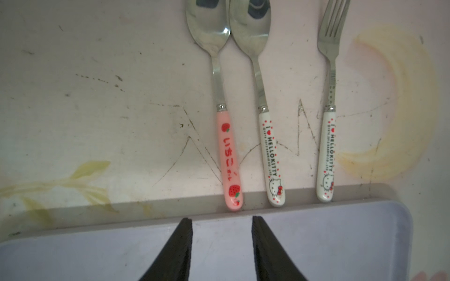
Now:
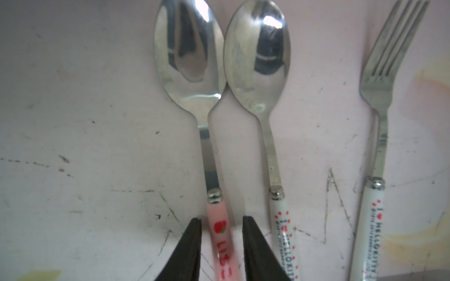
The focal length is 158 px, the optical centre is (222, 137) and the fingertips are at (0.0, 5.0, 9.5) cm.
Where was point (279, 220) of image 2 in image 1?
[265, 127]
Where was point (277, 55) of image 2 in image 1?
[264, 3]
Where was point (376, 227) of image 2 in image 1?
[331, 138]
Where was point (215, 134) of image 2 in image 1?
[222, 68]
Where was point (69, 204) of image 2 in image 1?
[120, 111]
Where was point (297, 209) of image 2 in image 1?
[278, 127]
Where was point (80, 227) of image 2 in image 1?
[126, 129]
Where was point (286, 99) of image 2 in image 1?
[269, 47]
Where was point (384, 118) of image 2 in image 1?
[333, 64]
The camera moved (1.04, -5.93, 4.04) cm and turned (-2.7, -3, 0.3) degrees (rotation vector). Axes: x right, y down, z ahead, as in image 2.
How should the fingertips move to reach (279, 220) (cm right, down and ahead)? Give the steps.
In image 1: (265, 127)
Lens distortion: small
With the camera's turn undone = (265, 127) rotated by (2.7, 3, -0.3) degrees = (274, 119)
Parallax in y = 119 - 220 = -101 px
Pixels from centre = 119 - 137 = -18 px
Depth = (focal length × move down - pixels from centre × move ahead) / parallax = (158 × (-5.93) - (-18) × 4.04) / (-101) = (-936.94 - (-72.72)) / (-101) = -864.22 / (-101) = 8.6 cm
Right of the camera ≈ 3.1 cm
Down from the camera ≈ 4.2 cm
From the fingertips = (right, down, depth) - fingertips = (3.1, 4.2, 8.6) - (0.0, 5.0, 9.5) = (3.1, -0.8, -0.9) cm
Between the fingers? maybe
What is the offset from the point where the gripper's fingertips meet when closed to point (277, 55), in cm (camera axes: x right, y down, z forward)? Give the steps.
In image 1: (264, 3)
Lens distortion: small, but non-square pixels can throw off triangulation
Depth by eye ≈ 7.8 cm
Right of the camera ≈ 2.7 cm
Down from the camera ≈ -3.8 cm
From the fingertips = (right, down, depth) - fingertips = (2.7, -3.8, 7.8) - (0.0, 5.0, 9.5) = (2.7, -8.8, -1.7) cm
Between the fingers? no
